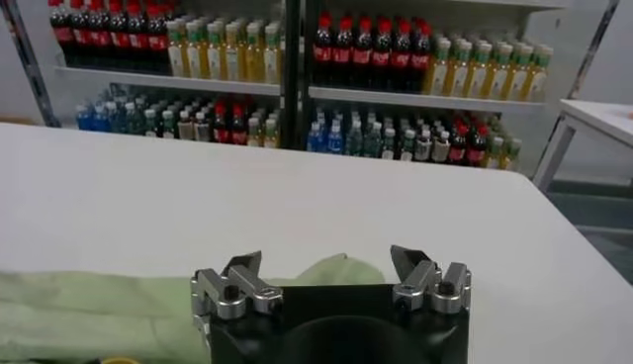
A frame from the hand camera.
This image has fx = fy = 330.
Say the depth of the point at x=226, y=48. A rough figure will do.
1.21 m.

Looking from the camera, how much further away is the point at x=456, y=122 than the point at x=605, y=119? A rough figure will do.
0.46 m.

distance from the shirt at x=341, y=272 to the point at x=456, y=122? A rough figure will do.
1.20 m.

Does the point at x=112, y=292 or the point at x=236, y=74 sit farther from the camera?
The point at x=236, y=74.

Could you estimate how far the point at x=152, y=111 is from the camera? A rough figure will do.
1.34 m.

Camera distance of the shirt at x=341, y=272? A rough figure will do.
0.32 m.

need distance the point at x=152, y=111 to the point at x=112, y=292
A rough figure will do.
1.22 m.

